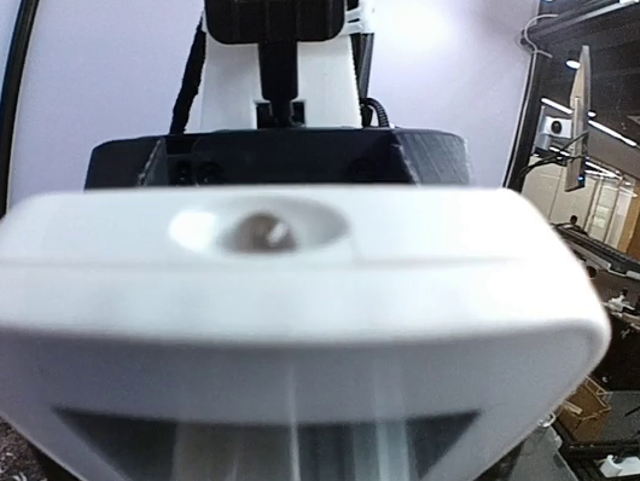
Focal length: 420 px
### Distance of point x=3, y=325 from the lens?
It's about 30 millimeters away.

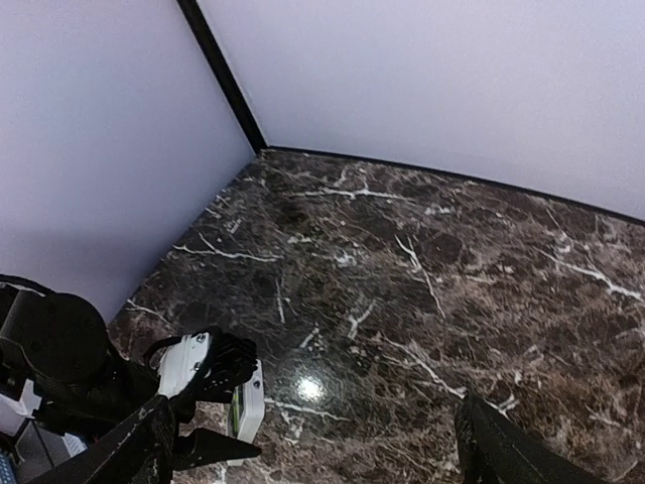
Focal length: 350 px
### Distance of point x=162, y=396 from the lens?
It's about 90 millimeters away.

